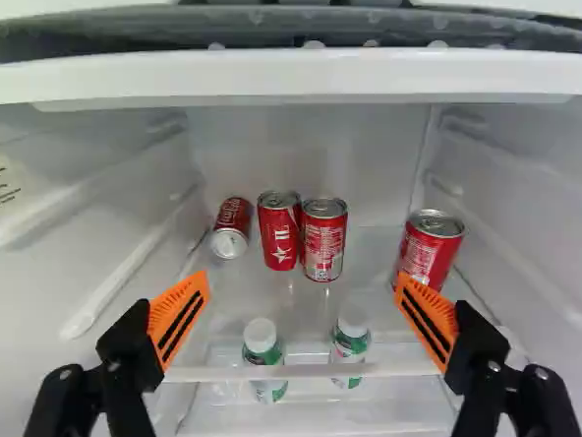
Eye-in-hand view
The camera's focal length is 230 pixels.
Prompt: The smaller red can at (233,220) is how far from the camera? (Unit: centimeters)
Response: Roughly 35.4 centimeters.

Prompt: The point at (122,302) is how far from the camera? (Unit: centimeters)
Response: Roughly 22.9 centimeters.

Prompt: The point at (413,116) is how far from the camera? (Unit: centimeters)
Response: Roughly 36.8 centimeters.

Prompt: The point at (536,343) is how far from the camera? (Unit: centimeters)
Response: Roughly 19.8 centimeters.

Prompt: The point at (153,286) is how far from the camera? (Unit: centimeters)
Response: Roughly 27.7 centimeters.

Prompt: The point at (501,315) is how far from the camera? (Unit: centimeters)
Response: Roughly 23.8 centimeters.

